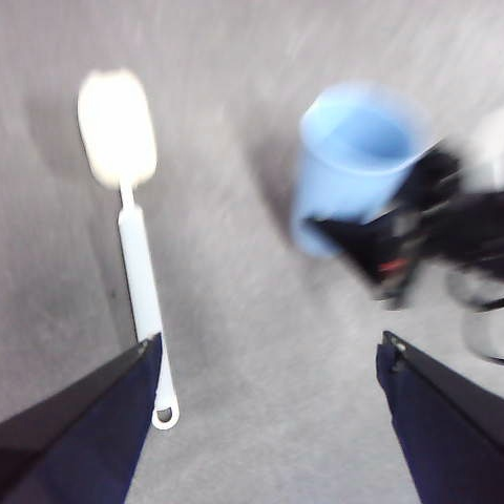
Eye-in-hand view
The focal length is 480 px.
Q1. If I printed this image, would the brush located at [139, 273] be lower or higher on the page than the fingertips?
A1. Higher

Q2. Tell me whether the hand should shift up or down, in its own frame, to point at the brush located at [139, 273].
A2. Down

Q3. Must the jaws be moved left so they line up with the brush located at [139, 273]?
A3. Yep

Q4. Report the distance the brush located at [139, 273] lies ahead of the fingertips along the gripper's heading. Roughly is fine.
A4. 22cm

